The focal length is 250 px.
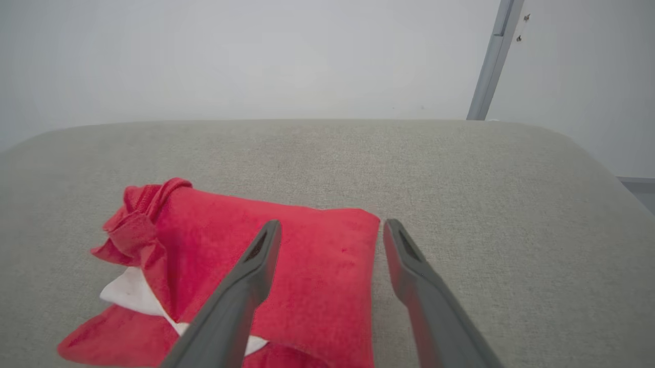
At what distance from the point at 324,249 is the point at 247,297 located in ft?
0.40

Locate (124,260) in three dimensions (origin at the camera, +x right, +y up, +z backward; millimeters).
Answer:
(-153, -58, -186)

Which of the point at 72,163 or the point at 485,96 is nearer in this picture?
the point at 72,163

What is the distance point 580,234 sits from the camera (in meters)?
0.23

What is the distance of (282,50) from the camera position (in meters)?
0.54

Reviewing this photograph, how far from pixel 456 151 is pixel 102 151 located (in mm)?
550

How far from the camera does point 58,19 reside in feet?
1.74

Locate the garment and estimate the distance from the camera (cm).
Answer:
(307,265), 18.5 cm

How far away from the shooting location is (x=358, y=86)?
57.3 centimetres

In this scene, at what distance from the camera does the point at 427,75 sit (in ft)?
1.78

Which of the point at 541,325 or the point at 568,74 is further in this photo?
the point at 568,74

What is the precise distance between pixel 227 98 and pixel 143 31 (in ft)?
0.71

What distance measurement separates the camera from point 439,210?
25.6cm

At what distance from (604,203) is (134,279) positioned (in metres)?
0.46

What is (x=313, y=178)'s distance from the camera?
0.30 meters

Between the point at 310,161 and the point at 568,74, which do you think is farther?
the point at 568,74

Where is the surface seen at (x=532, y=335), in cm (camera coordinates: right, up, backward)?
(14.5, -10.7, -17.3)

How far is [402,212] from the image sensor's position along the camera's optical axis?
0.841 feet
